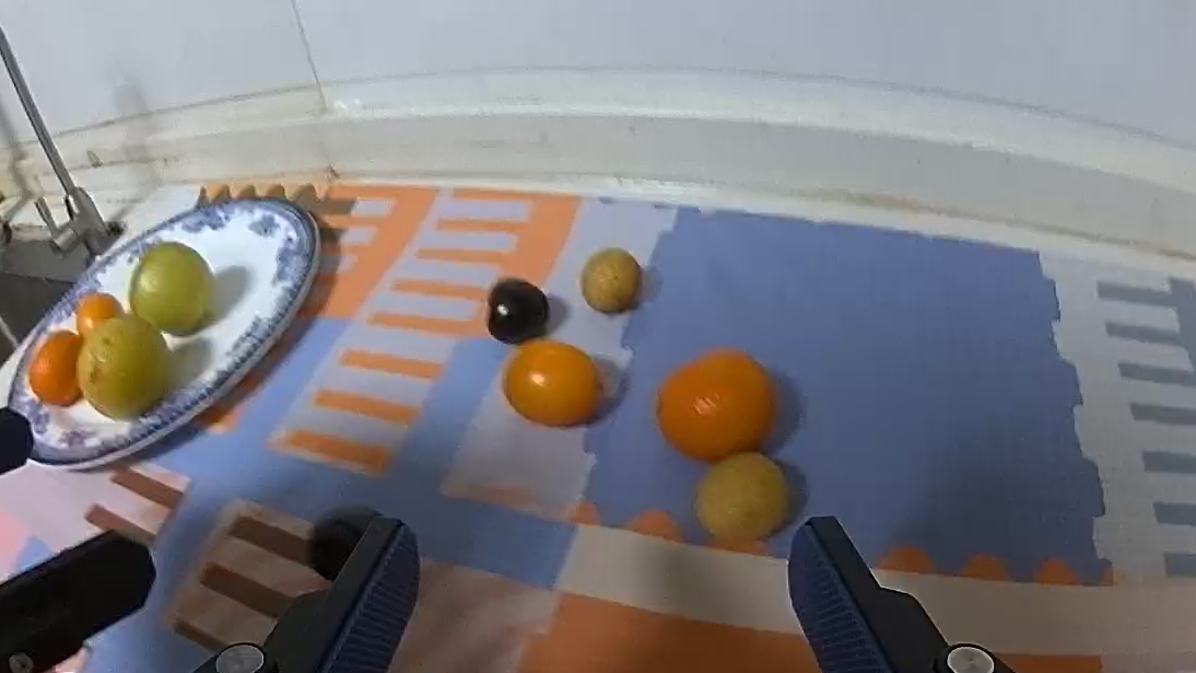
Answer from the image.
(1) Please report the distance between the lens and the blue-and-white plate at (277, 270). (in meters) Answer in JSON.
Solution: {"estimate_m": 0.34}
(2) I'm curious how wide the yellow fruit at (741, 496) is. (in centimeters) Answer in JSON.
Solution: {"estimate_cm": 3}
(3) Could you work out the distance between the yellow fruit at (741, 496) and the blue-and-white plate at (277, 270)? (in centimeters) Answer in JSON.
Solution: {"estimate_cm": 27}
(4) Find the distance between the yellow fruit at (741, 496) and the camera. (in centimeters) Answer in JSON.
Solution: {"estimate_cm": 19}
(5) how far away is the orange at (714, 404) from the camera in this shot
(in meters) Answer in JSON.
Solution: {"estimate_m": 0.21}
